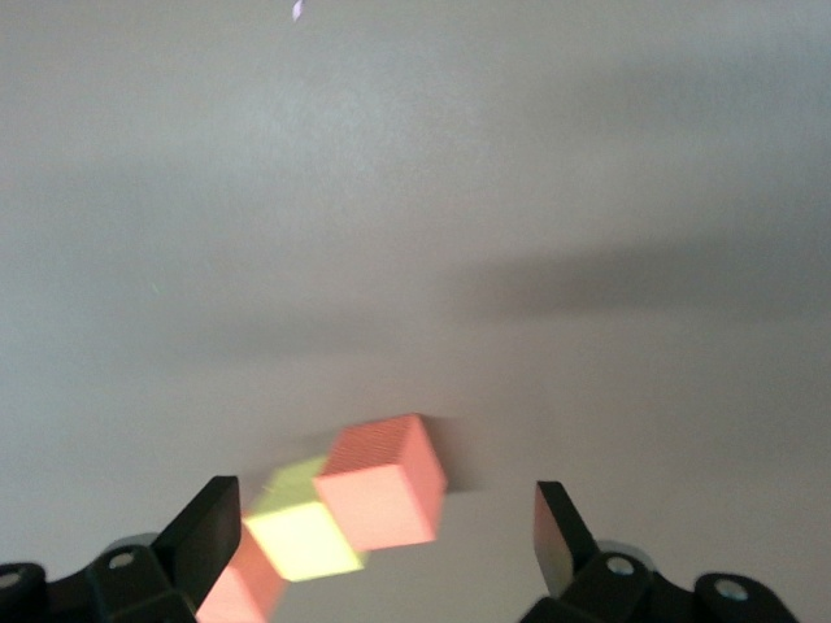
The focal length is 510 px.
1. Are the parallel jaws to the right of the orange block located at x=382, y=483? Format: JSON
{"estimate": true}
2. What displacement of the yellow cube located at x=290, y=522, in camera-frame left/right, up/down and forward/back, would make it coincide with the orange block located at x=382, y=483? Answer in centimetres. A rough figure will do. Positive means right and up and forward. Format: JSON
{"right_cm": 6, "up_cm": 4, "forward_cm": -3}
